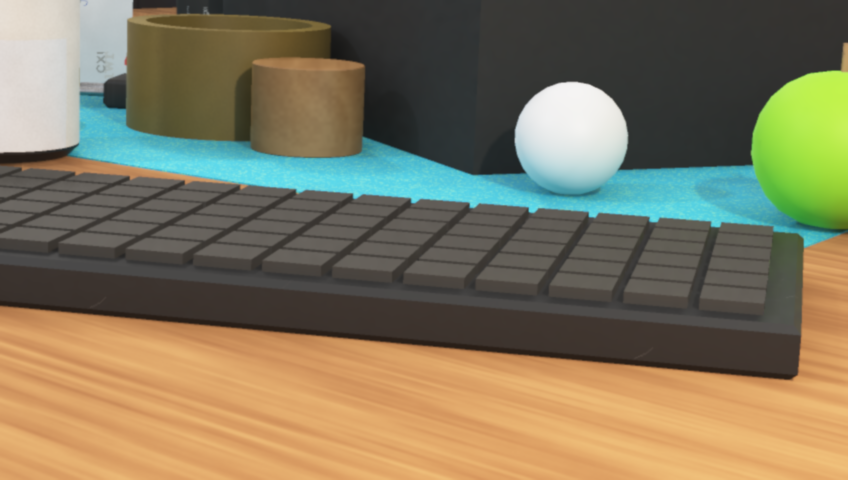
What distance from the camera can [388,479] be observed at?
0.36 m

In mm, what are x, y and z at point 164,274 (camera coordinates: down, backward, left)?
(9, -476, 68)

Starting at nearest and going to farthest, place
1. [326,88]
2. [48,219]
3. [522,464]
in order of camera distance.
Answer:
[522,464], [48,219], [326,88]

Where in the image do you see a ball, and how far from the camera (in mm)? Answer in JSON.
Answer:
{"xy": [571, 138], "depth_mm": 675}

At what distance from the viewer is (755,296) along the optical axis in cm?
46.1

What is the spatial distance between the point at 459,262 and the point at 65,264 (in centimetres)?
10.4

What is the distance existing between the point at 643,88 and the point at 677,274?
290 mm

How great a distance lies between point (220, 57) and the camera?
2.599ft

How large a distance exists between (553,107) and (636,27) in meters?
0.09

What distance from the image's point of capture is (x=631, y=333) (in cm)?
45.2

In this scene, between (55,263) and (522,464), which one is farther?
(55,263)

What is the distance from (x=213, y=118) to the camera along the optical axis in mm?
797

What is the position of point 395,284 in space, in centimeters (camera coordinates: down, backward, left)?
(1.1, -47.1, 0.7)

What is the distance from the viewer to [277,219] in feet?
1.76

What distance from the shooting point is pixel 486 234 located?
0.53 m

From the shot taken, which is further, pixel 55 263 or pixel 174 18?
pixel 174 18

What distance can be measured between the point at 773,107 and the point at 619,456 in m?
0.29

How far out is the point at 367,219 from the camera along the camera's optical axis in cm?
54.2

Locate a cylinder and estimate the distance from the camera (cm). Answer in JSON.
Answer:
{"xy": [307, 107], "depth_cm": 75.8}
